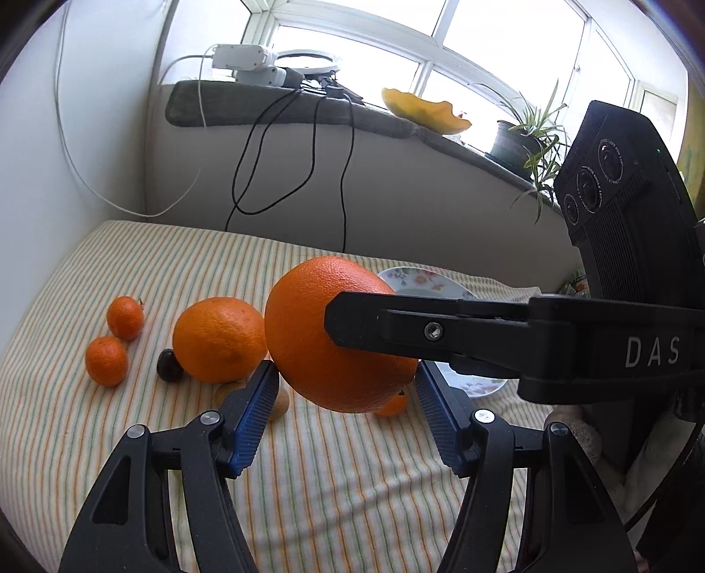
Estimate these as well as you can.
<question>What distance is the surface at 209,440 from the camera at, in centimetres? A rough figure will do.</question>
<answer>6 cm</answer>
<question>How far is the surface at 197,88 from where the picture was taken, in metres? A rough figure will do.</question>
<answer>0.29 m</answer>
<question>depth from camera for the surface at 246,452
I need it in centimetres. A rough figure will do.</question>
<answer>7 cm</answer>
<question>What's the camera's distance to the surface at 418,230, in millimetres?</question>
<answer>532 mm</answer>
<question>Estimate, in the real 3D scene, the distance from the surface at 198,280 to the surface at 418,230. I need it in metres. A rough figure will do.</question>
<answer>0.43 m</answer>
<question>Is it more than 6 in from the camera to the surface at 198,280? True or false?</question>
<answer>true</answer>
